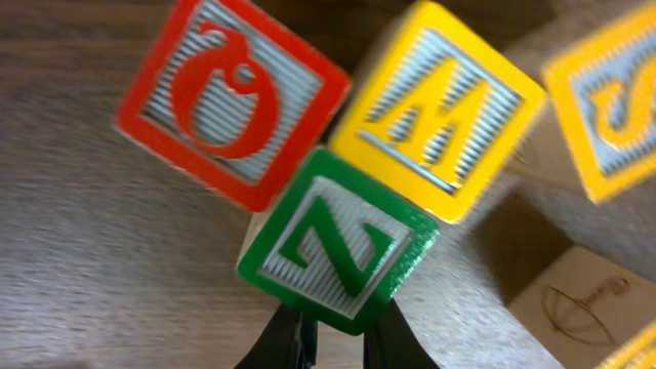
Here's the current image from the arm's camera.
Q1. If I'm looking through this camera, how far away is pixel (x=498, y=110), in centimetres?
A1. 6.1 centimetres

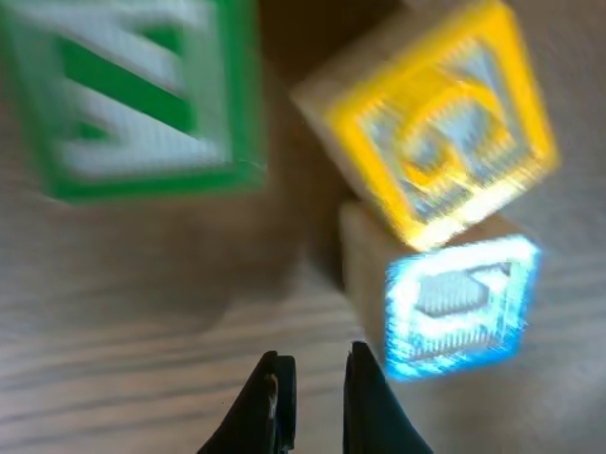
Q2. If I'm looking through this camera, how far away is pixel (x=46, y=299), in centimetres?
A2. 9.5 centimetres

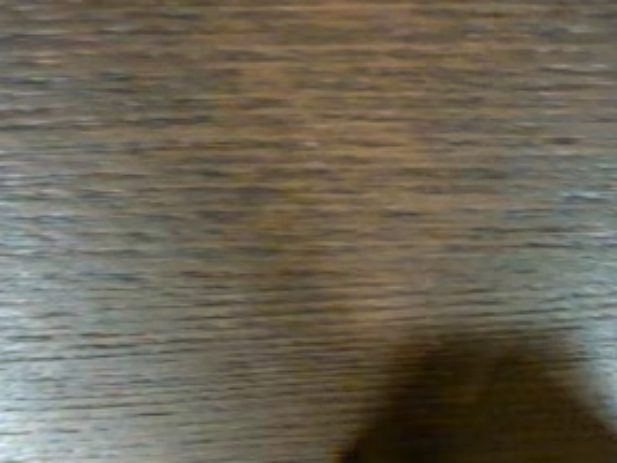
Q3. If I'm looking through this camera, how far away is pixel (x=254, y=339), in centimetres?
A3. 8.2 centimetres

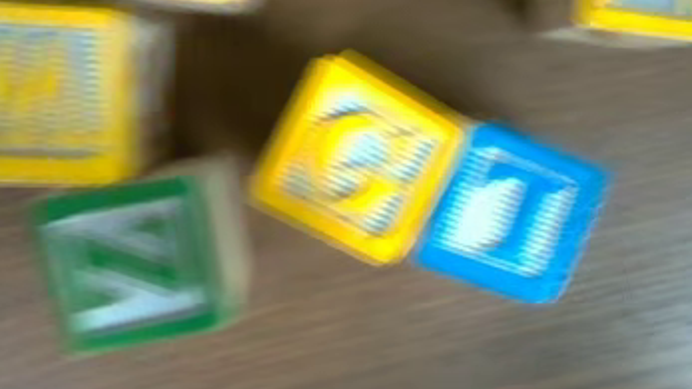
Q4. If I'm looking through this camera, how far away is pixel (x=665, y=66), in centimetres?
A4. 15.1 centimetres

